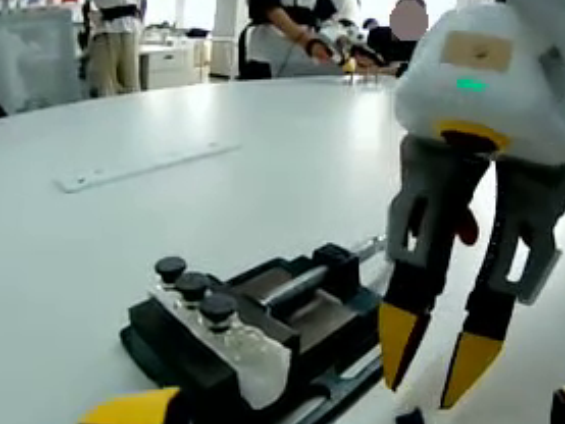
The estimated depth of the surface at (264, 168) from the camera is 59.1 cm.
The surface at (92, 378) sits 23.4 cm from the camera.
Of the two, the surface at (117, 5) and the surface at (315, 82), the farther is the surface at (117, 5).
The range from the camera to the surface at (286, 68) is 161.2 cm.
In this image, the depth of the surface at (94, 284) is roughly 32.5 cm.
The surface at (529, 41) lies at roughly 11.8 cm from the camera.
